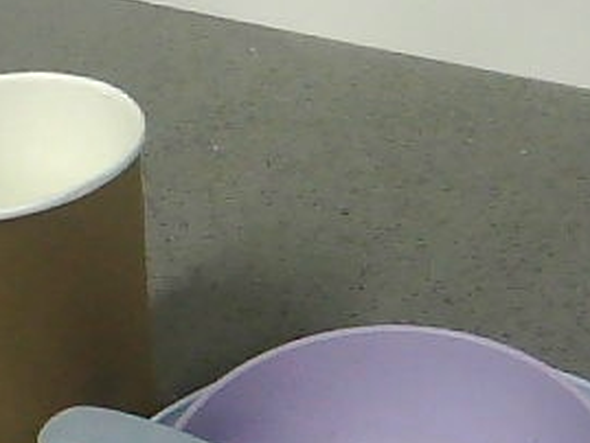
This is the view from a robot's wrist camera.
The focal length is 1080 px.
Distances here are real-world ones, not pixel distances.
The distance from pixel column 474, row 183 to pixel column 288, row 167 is 9.8cm.
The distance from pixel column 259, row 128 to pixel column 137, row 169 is 28.4cm.
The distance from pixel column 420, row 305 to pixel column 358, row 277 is 3.4cm.
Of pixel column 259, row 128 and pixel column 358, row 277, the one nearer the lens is pixel column 358, row 277.
